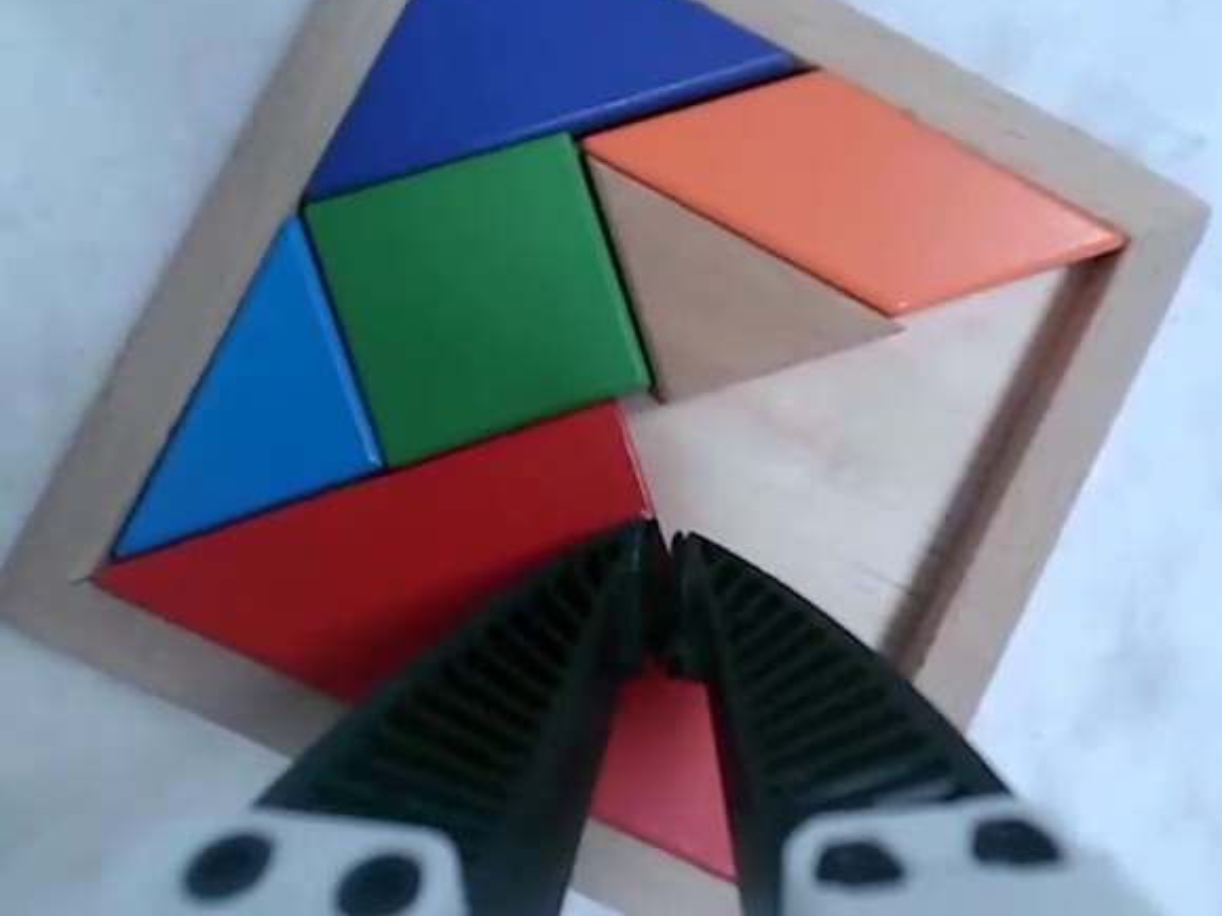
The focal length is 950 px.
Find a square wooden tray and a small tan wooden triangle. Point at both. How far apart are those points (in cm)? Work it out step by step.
Square wooden tray: pixel (908, 494), depth: about 14.7 cm
Small tan wooden triangle: pixel (729, 315), depth: about 13.8 cm
Difference in the image plane: about 3.9 cm
Depth difference = 14.7 - 13.8 = 0.9 cm
Total distance = sqrt(difference in the image plane^2 + depth difference^2) = sqrt(3.9^2 + 0.9^2) = 4.0 cm
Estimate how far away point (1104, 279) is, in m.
0.147
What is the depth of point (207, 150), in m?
0.143
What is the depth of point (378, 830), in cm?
7.6
